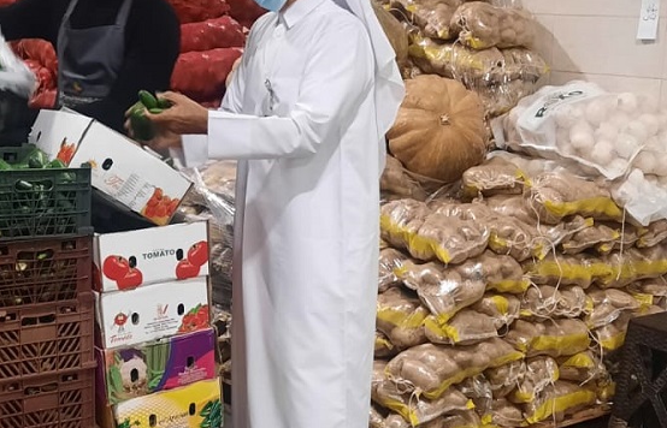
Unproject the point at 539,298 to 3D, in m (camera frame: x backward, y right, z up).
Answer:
(-3.41, 0.72, -0.30)

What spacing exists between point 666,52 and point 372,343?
193 cm

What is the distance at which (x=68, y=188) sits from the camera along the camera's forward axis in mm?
2197

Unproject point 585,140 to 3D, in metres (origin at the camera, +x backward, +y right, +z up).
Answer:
(-3.59, 0.93, 0.28)

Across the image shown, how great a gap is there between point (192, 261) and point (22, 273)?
0.45 metres

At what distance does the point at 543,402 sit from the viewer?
136 inches

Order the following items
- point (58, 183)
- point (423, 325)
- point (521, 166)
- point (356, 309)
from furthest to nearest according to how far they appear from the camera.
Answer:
1. point (521, 166)
2. point (423, 325)
3. point (356, 309)
4. point (58, 183)

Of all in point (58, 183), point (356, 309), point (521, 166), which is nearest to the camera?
point (58, 183)

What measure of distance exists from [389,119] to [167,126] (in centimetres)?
73

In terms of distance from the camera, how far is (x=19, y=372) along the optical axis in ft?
7.28

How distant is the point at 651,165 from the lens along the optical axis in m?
3.59

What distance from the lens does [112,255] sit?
233 centimetres

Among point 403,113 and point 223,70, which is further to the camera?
point 223,70

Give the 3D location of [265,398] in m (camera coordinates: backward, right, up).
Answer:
(-2.72, -0.19, -0.52)

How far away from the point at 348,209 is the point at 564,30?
6.54 ft

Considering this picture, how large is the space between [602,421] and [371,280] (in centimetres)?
168

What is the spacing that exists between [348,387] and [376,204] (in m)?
0.51

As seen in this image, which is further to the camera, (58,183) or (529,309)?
(529,309)

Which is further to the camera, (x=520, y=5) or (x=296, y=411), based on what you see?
(x=520, y=5)

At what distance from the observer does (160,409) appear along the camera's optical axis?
246 cm

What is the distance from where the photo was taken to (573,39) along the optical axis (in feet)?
13.6

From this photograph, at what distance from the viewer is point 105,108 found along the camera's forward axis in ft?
8.81

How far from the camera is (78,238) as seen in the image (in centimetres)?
224
